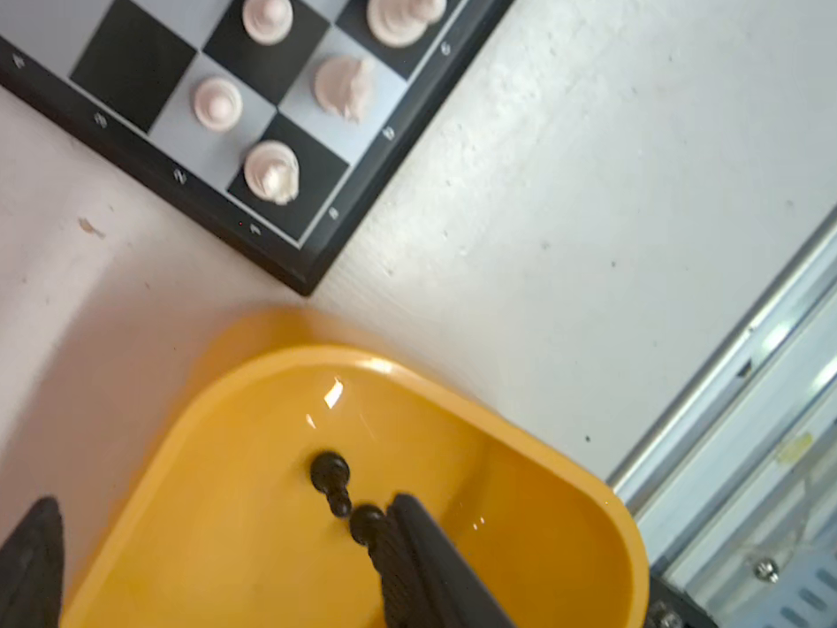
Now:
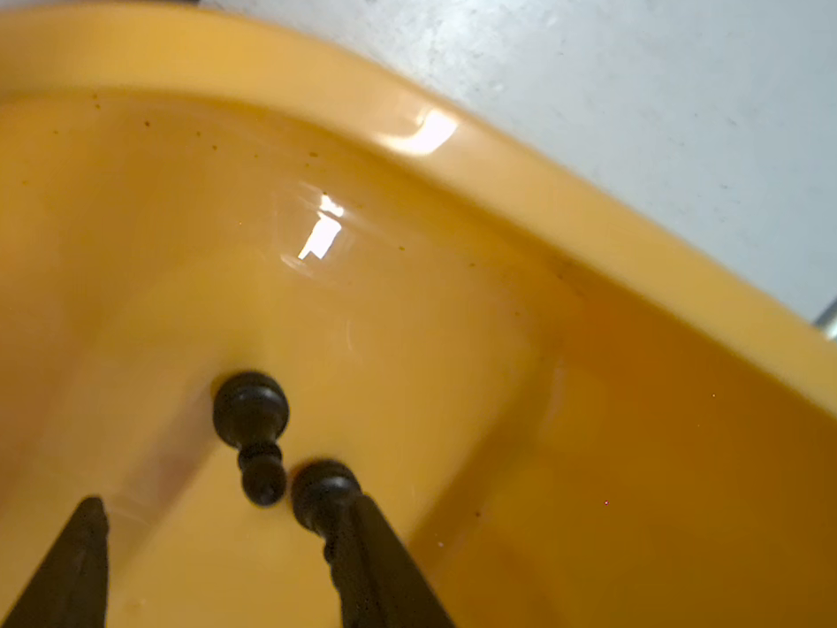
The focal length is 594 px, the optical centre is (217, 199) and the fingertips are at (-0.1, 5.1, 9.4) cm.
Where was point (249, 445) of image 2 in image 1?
[332, 488]
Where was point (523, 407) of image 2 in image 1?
[475, 481]
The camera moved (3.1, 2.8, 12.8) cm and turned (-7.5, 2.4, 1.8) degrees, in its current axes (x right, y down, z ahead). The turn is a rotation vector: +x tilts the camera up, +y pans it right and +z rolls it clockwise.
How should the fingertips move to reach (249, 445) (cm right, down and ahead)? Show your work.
Same point in image 1: (332, 488)
Lens distortion: small
Corrected for the turn = (332, 488) rotated by (7.5, -2.4, -1.8) degrees = (308, 392)
Parallax in x = 308 − 249 = 59 px
Pixels from centre = 308 − 217 = 91 px
Depth = (focal length × move right − pixels from centre × move ahead) / parallax = (594 × 3.1 − 91 × 12.8) / 59 = (1841.4 − 1164.8) / 59 = 676.6 / 59 = 11.5 cm
Right of the camera ≈ 0.6 cm
Down from the camera ≈ 4.4 cm
From the fingertips = (right, down, depth) − fingertips = (0.6, 4.4, 11.5) − (-0.1, 5.1, 9.4) = (0.7, -0.7, 2.1) cm
Is that point where the fingertips would close? no
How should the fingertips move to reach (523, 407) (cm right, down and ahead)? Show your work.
Same point in image 1: (475, 481)
Lens distortion: small
Corrected for the turn = (475, 481) rotated by (7.5, -2.4, -1.8) degrees = (441, 380)
Parallax in x = 441 − 523 = -82 px
Pixels from centre = 441 − 217 = 224 px
Depth = (focal length × move right − pixels from centre × move ahead) / parallax = (594 × 3.1 − 224 × 12.8) / (-82) = (1841.4 − 2867.2) / (-82) = -1025.8 / (-82) = 12.5 cm
Right of the camera ≈ 6.4 cm
Down from the camera ≈ 4.1 cm
From the fingertips = (right, down, depth) − fingertips = (6.4, 4.1, 12.5) − (-0.1, 5.1, 9.4) = (6.5, -1.0, 3.1) cm
Is that point where the fingertips would close? no
